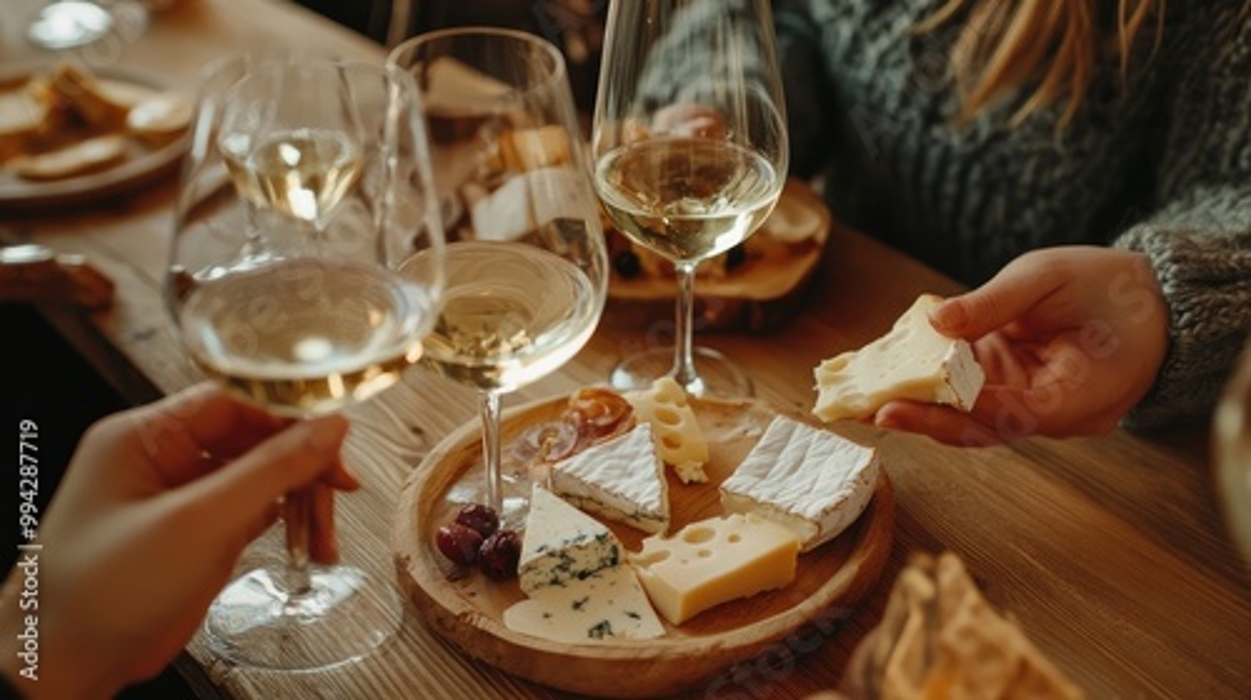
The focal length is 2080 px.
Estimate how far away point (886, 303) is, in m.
1.233
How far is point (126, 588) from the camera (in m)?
0.840
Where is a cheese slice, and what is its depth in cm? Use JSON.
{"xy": [589, 611], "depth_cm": 95.4}
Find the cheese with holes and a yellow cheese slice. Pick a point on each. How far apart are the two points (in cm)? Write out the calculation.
Cheese with holes: at (899, 371), depth ≈ 103.8 cm
Yellow cheese slice: at (714, 563), depth ≈ 96.1 cm
Gap in the image plane ≈ 13.0 cm
Depth gap = 103.8 - 96.1 = 7.7 cm
Straight-line distance = √(gap in the image plane² + depth gap²) = √(13.0² + 7.7²) = 15.1 cm
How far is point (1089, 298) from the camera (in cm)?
108.2
